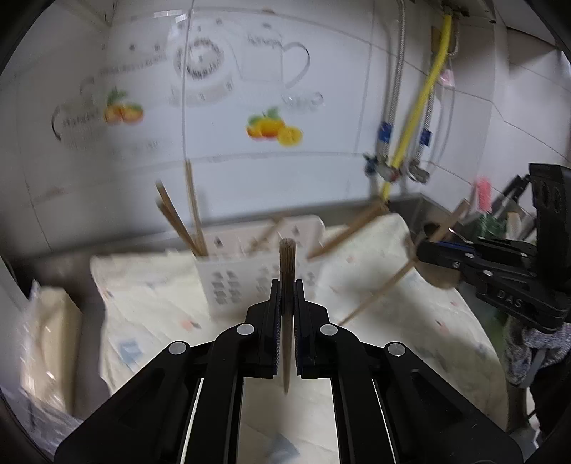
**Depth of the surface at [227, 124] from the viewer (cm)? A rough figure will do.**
30 cm, roughly.

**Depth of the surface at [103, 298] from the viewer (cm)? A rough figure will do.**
29 cm, roughly.

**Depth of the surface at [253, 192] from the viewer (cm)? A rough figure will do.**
39 cm, roughly.

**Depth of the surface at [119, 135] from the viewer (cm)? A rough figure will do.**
23 cm, roughly.

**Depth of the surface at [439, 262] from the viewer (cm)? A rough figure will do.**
15 cm, roughly.

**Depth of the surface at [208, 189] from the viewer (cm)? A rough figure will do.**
35 cm, roughly.

